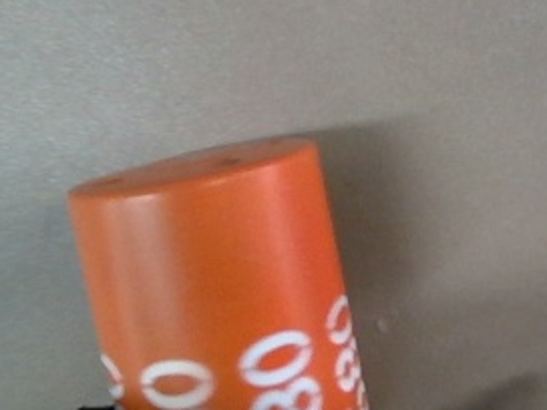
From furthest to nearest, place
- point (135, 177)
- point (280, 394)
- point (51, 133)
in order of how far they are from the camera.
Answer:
point (51, 133), point (135, 177), point (280, 394)

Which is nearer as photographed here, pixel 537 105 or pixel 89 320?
pixel 537 105

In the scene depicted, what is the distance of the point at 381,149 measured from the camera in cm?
16.3

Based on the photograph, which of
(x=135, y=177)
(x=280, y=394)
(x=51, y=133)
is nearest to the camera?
(x=280, y=394)

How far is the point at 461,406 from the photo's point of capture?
0.562ft

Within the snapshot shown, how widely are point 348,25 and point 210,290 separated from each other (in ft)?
0.208

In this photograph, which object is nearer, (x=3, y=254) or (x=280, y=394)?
(x=280, y=394)

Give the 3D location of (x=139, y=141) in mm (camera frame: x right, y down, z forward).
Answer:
(-28, -14, 172)

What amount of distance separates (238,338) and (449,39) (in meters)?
0.073

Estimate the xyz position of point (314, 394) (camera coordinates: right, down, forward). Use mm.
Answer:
(7, 32, 135)

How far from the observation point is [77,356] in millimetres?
185

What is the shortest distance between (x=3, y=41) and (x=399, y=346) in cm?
10.7

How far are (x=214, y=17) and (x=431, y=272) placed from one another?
7.1 cm

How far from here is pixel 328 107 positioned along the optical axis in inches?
6.42

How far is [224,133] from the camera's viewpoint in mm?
168

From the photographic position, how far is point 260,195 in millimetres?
133

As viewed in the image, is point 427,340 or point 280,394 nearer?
point 280,394

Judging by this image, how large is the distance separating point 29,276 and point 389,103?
87 millimetres

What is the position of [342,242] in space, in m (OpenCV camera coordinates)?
(0.015, 0.008, 0.168)

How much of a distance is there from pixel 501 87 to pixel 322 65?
1.48 inches

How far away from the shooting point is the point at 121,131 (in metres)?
0.172

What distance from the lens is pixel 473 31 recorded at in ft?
0.506

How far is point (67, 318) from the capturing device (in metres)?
0.183
